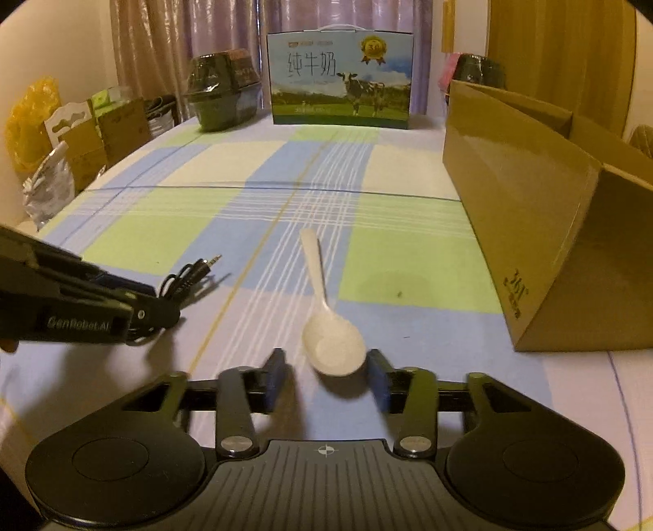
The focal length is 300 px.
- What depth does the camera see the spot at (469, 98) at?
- Looking through the camera, the spot at (469, 98) is about 249 millimetres away.
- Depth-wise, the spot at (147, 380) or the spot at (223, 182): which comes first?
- In the depth comparison of the spot at (147, 380) and the spot at (223, 182), the closer one is the spot at (147, 380).
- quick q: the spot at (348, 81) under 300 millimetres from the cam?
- no
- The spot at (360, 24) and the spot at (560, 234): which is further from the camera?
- Seen from the camera, of the spot at (360, 24) and the spot at (560, 234) the further one is the spot at (360, 24).
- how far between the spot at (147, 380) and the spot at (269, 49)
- The vector from the spot at (147, 380) to the spot at (269, 49) has a length of 582 millimetres.
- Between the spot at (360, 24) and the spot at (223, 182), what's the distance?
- As the crow flies, the spot at (360, 24) to the spot at (223, 182) is 1292 millimetres.
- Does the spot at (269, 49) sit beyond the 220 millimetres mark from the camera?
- yes
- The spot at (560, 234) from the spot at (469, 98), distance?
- The distance of the spot at (560, 234) from the spot at (469, 98) is about 212 millimetres.
